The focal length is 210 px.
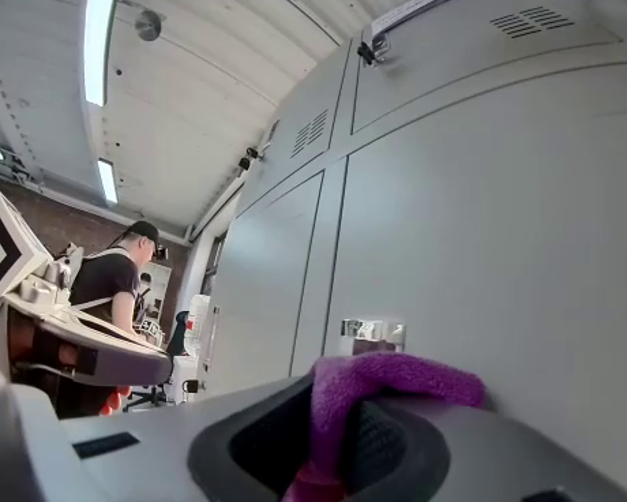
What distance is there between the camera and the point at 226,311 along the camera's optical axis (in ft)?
0.902

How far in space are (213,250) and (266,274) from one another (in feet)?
12.768

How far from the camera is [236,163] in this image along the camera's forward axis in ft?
7.578

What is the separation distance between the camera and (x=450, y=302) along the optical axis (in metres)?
0.079

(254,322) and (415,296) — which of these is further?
(254,322)

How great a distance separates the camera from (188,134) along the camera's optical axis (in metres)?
1.914

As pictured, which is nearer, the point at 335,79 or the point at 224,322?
the point at 224,322

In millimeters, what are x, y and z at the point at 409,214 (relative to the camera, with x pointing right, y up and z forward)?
(56, 22, 112)

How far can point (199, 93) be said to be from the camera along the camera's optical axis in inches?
58.40

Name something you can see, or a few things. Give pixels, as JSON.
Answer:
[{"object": "cloth", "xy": [361, 386]}]

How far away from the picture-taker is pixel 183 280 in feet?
12.162

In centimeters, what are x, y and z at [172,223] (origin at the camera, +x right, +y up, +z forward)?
(-300.5, 63.6, 397.7)

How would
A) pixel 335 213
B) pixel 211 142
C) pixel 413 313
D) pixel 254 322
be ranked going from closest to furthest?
pixel 413 313 → pixel 335 213 → pixel 254 322 → pixel 211 142

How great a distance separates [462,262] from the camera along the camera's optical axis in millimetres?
81

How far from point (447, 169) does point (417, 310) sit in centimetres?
8.2

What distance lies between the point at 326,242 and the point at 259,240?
0.432ft

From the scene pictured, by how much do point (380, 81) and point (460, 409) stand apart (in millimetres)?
290

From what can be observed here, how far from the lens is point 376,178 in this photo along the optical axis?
0.144 meters
